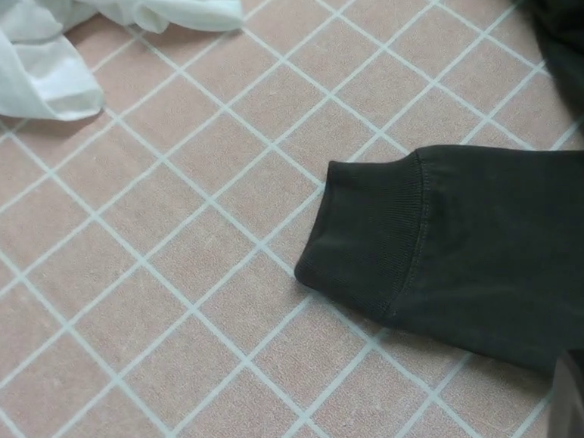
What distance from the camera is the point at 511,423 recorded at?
30.7cm

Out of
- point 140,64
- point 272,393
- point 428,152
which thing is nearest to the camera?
point 272,393

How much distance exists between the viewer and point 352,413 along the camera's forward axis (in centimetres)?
31.8

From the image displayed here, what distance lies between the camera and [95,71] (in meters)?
0.430

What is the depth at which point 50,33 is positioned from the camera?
0.416m

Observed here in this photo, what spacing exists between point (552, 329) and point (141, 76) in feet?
0.909

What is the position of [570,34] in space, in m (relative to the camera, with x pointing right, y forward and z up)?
(0.162, 0.388, 0.108)

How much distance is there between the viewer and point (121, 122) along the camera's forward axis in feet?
1.347

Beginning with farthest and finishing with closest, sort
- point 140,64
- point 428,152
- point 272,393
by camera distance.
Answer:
point 140,64, point 428,152, point 272,393

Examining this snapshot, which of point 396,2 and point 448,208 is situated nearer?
point 448,208

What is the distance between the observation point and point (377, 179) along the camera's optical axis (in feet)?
1.203

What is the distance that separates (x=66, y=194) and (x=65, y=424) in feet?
0.417

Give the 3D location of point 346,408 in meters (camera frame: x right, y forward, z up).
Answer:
(0.026, 0.319, -0.089)

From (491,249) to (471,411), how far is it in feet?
0.273

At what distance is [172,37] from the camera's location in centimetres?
43.7

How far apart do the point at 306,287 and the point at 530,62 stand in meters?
0.193

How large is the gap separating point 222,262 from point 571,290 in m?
0.178

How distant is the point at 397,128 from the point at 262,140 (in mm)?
78

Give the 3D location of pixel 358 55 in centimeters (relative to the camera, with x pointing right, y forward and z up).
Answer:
(4.1, 41.6, 10.0)

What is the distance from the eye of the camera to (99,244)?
1.230 feet

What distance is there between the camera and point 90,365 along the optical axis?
0.344 meters

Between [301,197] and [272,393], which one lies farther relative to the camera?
[301,197]
